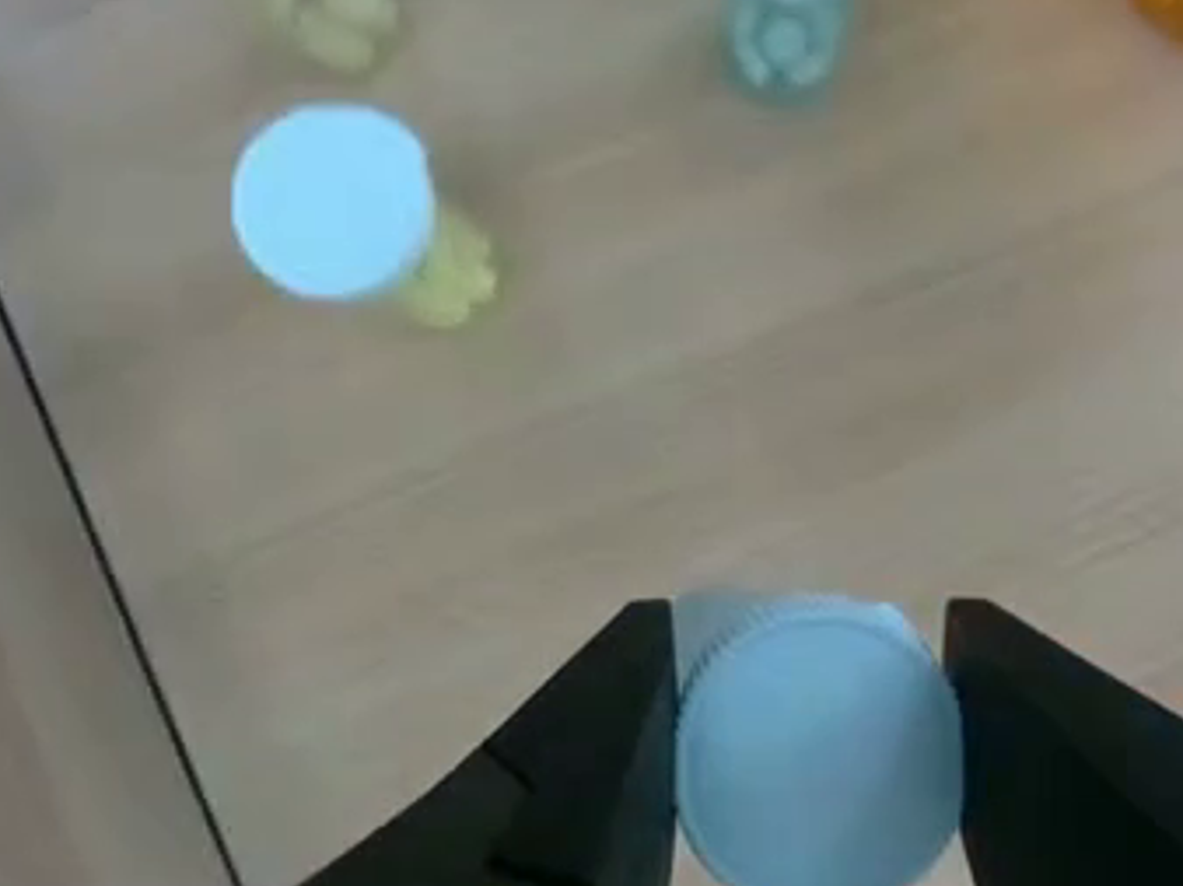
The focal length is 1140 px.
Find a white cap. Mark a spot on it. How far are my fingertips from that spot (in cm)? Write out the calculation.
Where the fingertips would meet: at (834, 661), depth ~ 10.9 cm
White cap: at (334, 208), depth ~ 15.3 cm
Forward = object depth - fingertip depth = 15.3 - 10.9 = 4.4 cm
Right of the fingertips ~ -6.3 cm
Down from the fingertips ~ -5.3 cm
Distance = sqrt(forward**2 + right**2 + down**2) = sqrt(4.4**2 + (-6.3)**2 + (-5.3)**2) = 9.3 cm
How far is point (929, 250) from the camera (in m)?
0.21
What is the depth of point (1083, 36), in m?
0.21
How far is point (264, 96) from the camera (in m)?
0.21
